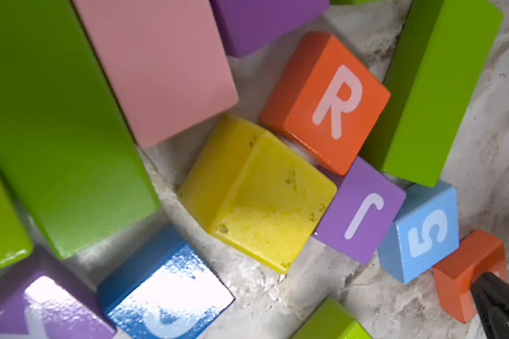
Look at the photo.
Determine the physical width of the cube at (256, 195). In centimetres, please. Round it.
From the image, the width of the cube at (256, 195) is estimated at 4 cm.

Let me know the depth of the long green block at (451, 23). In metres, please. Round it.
The distance between the lens and the long green block at (451, 23) is 0.14 m.

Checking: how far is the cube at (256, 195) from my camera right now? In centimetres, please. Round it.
The cube at (256, 195) appears at a camera distance of 12 cm.

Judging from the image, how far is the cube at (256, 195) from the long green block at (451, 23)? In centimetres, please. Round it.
Between the cube at (256, 195) and the long green block at (451, 23), the distance is 9 cm.

